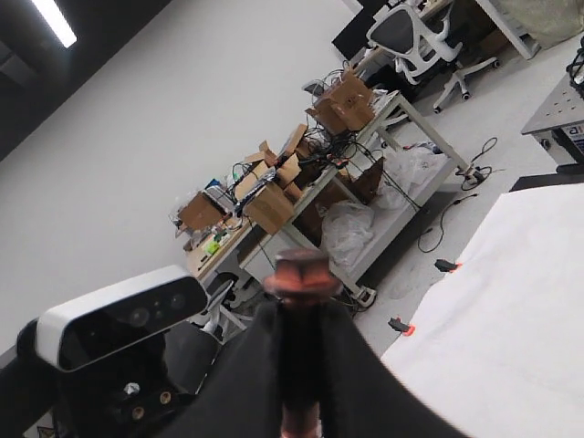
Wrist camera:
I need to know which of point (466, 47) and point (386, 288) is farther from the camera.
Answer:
Point (466, 47).
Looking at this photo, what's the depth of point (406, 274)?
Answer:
About 2.38 meters.
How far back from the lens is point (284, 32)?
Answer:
About 4.09 meters.
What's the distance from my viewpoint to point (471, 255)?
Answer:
About 0.70 meters.
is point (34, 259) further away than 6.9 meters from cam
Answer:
No.
